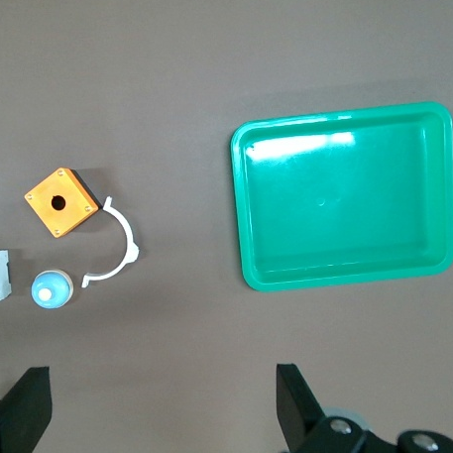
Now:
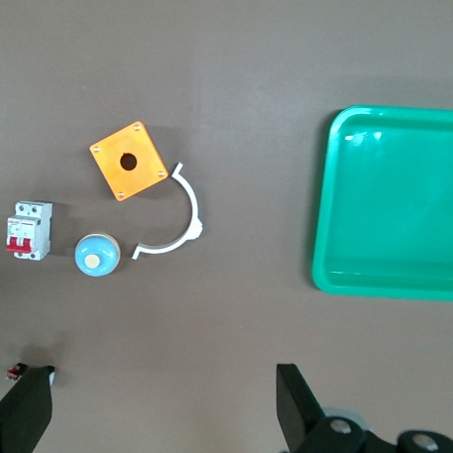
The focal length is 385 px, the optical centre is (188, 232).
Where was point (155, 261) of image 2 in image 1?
[103, 286]
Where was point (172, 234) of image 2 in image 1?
[115, 260]
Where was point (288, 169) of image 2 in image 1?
[206, 186]
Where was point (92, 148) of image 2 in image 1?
[26, 196]
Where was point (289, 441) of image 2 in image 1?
on the gripper
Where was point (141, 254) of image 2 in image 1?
[90, 282]
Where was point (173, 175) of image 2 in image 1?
[105, 208]
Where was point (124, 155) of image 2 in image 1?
[54, 198]
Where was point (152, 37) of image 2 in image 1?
[68, 96]
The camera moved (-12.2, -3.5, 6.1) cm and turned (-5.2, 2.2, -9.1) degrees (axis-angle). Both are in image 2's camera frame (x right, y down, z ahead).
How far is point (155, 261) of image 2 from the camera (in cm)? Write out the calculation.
Same point in image 1: (103, 286)
Lens distortion: small
Corrected for the turn = (103, 286) rotated by (5.2, -2.2, 9.1) degrees = (83, 236)
Shift in x = 83 - 155 = -72 px
Pixels from centre = 83 - 188 = -105 px
Depth = (focal length * move right - pixels from centre * move ahead) / shift = (385 * (-12.2) - (-105) * 6.1) / (-72) = (-4697 - (-640.5)) / (-72) = -4056.5 / (-72) = 56.3 cm
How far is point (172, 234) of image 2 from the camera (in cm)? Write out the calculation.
Same point in image 1: (115, 260)
Lens distortion: small
Corrected for the turn = (115, 260) rotated by (5.2, -2.2, 9.1) degrees = (99, 212)
Shift in x = 99 - 172 = -73 px
Pixels from centre = 99 - 188 = -89 px
Depth = (focal length * move right - pixels from centre * move ahead) / shift = (385 * (-12.2) - (-89) * 6.1) / (-73) = (-4697 - (-542.9)) / (-73) = -4154.1 / (-73) = 56.9 cm
